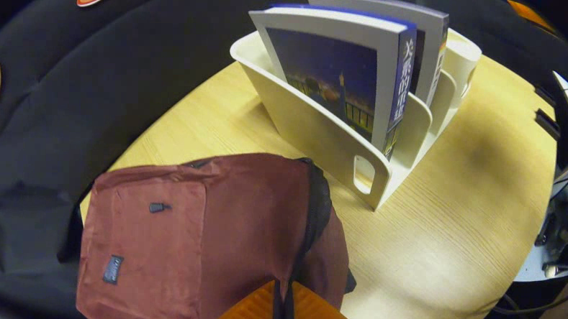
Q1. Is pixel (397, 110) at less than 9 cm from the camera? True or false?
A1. false

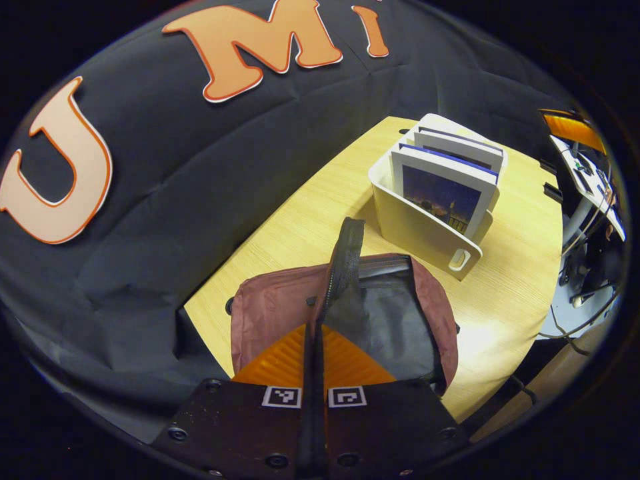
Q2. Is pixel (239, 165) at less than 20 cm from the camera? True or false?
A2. false

